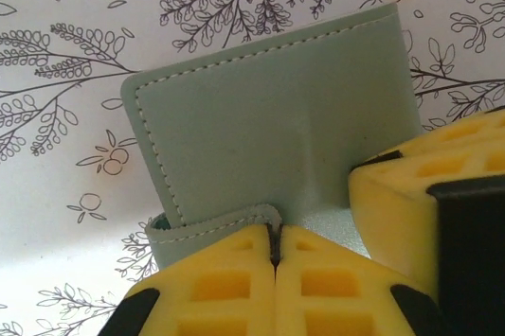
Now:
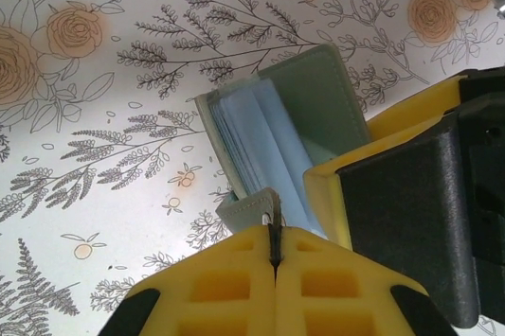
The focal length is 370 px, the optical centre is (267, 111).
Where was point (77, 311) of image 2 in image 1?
out of view
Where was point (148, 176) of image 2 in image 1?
[37, 152]
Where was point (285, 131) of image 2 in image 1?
moved
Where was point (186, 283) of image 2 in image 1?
on the gripper
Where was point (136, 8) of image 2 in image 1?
out of view
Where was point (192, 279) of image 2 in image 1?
on the gripper
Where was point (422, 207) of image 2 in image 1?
moved
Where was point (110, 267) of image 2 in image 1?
out of view
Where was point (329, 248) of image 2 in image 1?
on the gripper
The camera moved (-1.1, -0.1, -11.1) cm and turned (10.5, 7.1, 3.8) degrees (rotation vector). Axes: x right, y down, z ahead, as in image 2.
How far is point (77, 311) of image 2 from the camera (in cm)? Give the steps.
Same point in image 1: out of view, so can't triangulate
Estimated depth ≈ 19.2 cm
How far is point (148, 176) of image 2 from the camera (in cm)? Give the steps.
Same point in image 1: (37, 152)
Lens distortion: small
Corrected for the turn = (37, 152) rotated by (-10.5, -7.1, -3.8) degrees = (-39, 250)
Shift in x = -39 - 148 = -187 px
Pixels from centre = -39 - 267 = -306 px
Depth = (focal length × move right - pixels from centre × move ahead) / shift = (370 × (-1.1) - (-306) × (-11.1)) / (-187) = (-407 - 3396.6) / (-187) = -3803.6 / (-187) = 20.3 cm
